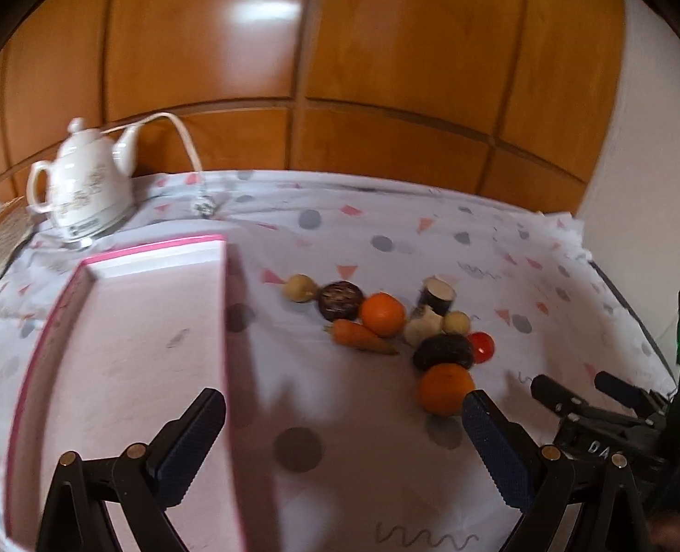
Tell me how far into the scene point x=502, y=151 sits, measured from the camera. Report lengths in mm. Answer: 482 millimeters
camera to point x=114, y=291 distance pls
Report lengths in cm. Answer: 22.9 centimeters
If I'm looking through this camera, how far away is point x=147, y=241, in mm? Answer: 294 millimeters
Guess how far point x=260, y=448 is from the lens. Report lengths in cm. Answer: 14.5 centimeters
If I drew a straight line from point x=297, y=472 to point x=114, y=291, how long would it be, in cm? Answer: 25.3 centimeters
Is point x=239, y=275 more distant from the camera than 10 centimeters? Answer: yep
